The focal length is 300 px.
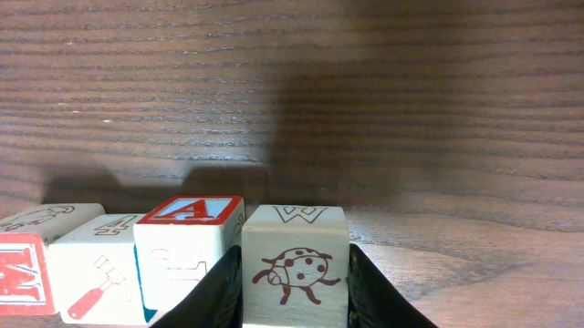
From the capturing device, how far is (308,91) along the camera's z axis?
109mm

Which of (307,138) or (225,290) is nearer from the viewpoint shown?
(225,290)

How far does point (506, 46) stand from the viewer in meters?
0.100

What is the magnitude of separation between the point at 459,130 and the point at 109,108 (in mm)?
133

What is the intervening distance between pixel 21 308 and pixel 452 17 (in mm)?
178

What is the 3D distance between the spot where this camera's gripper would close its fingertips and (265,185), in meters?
0.035

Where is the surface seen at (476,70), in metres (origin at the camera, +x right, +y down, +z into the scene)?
(0.066, -0.032, 0.103)

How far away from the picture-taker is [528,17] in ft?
0.322

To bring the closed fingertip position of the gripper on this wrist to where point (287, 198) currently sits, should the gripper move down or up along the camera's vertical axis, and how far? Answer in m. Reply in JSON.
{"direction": "up", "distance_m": 0.021}

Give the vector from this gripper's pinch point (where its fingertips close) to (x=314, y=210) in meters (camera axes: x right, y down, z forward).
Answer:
(0.009, -0.018, 0.008)

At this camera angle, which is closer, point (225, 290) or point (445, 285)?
point (225, 290)

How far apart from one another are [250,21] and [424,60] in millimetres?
63

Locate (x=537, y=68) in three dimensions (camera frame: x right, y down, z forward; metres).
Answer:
(0.086, -0.032, 0.101)

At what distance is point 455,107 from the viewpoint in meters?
0.105

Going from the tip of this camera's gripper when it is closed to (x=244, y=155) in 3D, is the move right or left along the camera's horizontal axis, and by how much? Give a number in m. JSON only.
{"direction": "left", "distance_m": 0.017}

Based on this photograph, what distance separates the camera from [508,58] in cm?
10.1

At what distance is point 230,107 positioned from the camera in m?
0.112

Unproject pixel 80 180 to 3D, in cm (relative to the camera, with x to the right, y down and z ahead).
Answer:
(-8.8, 0.8, 12.3)

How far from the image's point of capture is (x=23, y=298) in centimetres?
10.0

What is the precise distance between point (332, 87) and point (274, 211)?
0.162 ft

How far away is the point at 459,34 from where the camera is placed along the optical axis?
0.331 feet

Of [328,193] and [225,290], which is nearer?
[225,290]

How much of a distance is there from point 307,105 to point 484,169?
70mm

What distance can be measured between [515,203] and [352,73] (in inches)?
3.07

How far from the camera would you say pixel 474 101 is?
10.4 cm
